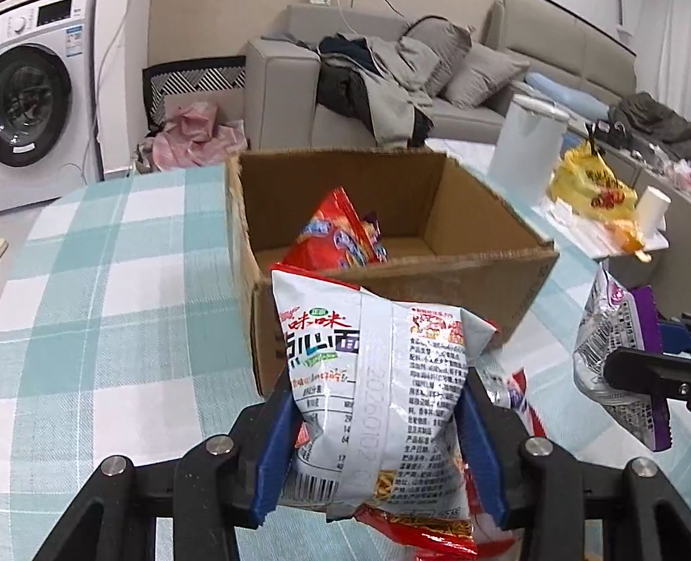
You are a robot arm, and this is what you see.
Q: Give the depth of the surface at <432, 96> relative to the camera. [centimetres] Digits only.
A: 164.6
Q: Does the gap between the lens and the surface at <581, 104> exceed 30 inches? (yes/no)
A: Yes
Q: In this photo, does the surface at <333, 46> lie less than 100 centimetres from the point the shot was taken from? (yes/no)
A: No
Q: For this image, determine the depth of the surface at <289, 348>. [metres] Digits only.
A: 0.109
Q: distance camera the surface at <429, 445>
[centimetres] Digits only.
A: 9.6
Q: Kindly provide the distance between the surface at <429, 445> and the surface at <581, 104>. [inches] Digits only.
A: 105.1
